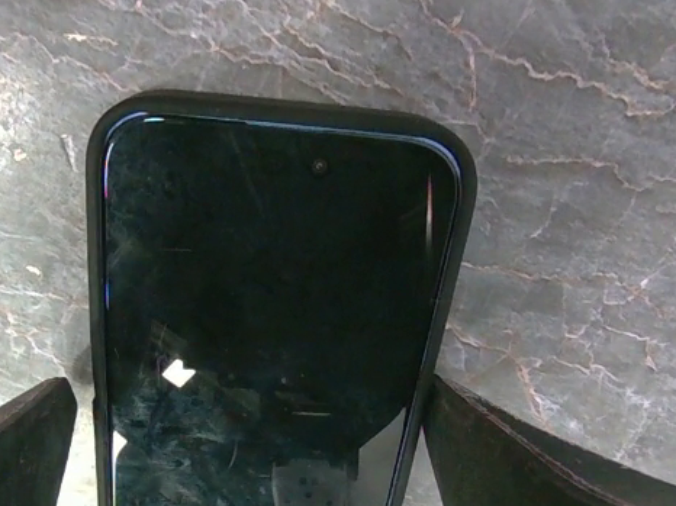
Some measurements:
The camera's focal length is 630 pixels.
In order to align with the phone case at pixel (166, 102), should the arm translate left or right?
Left
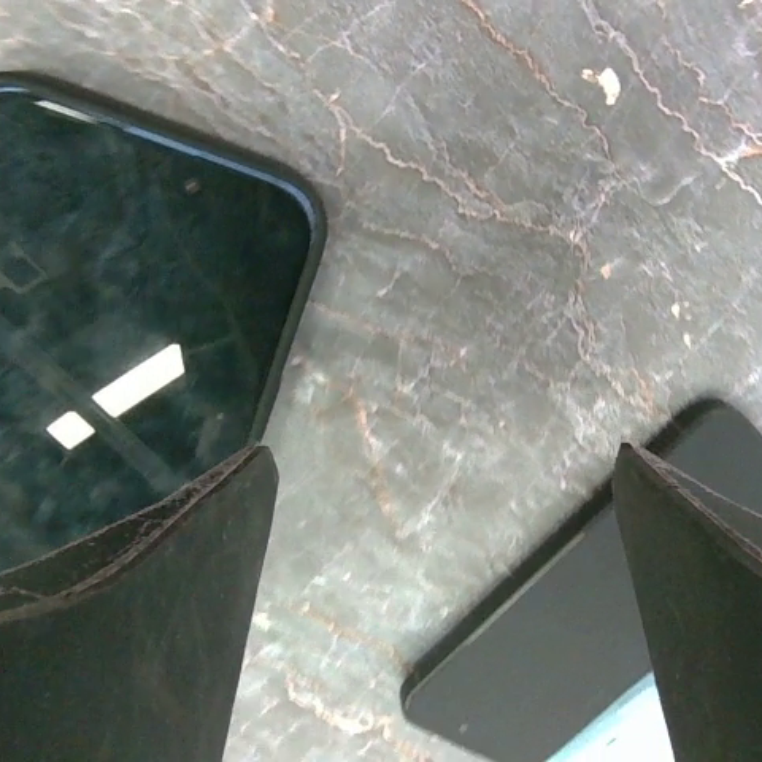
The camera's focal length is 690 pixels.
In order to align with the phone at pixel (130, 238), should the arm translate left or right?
Left
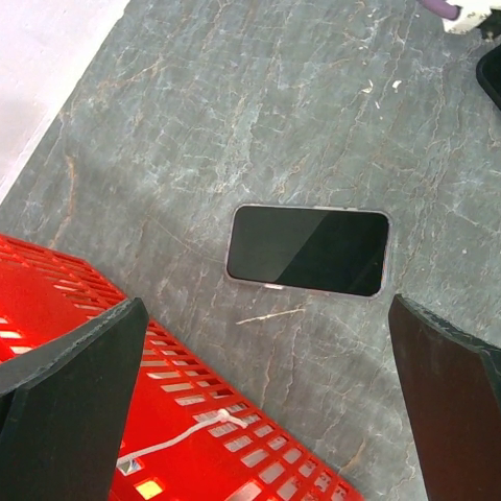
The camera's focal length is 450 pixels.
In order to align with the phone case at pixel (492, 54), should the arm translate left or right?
Right
